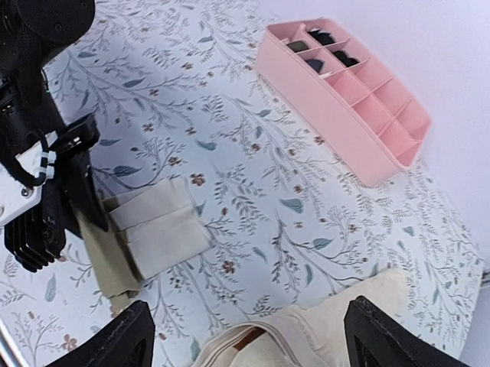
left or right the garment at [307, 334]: right
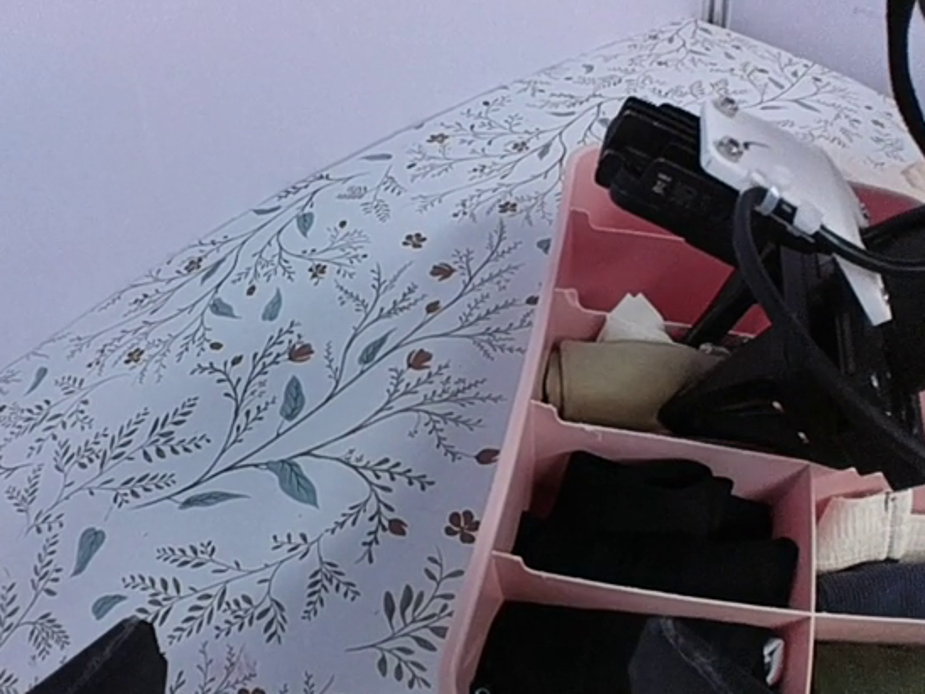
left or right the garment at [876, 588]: right
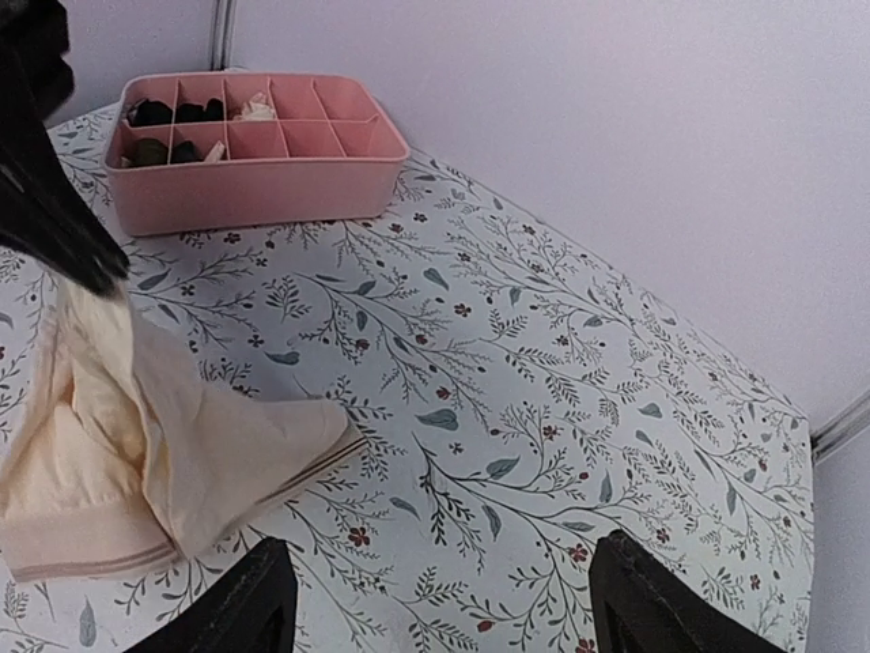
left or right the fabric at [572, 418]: right
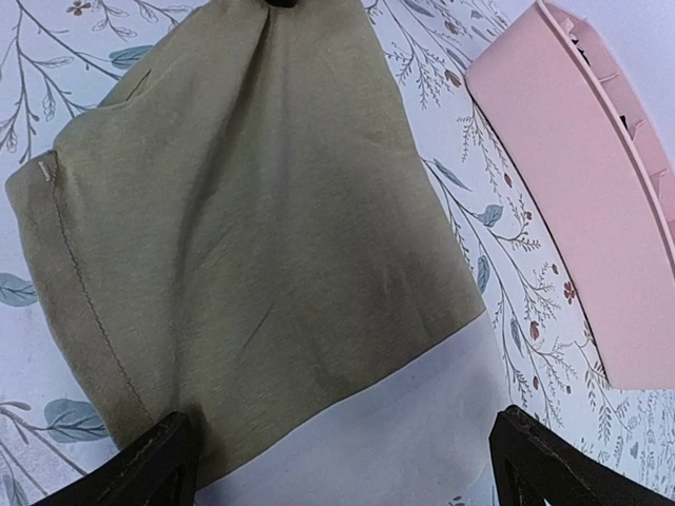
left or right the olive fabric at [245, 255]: left
